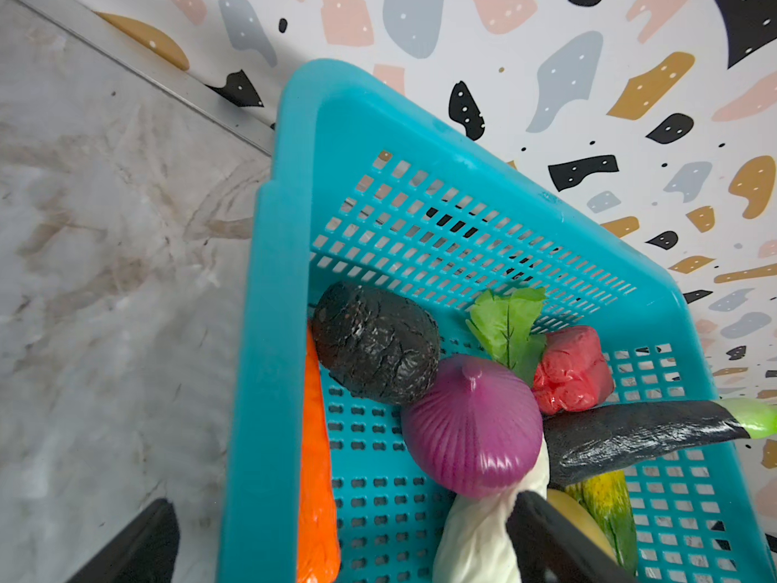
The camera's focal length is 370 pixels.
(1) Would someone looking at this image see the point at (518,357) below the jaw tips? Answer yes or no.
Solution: No.
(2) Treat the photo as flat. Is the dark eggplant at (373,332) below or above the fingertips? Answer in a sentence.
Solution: In the photo, the dark eggplant at (373,332) is above the fingertips.
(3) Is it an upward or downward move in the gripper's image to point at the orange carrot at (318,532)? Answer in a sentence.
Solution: Go down to aim at the orange carrot at (318,532).
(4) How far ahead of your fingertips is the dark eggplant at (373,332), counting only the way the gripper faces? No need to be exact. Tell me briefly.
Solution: Approx. 9 centimetres.
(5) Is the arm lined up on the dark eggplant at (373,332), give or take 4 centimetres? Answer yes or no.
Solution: yes
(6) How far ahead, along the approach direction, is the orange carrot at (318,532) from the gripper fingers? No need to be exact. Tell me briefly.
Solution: Something like 3 centimetres.
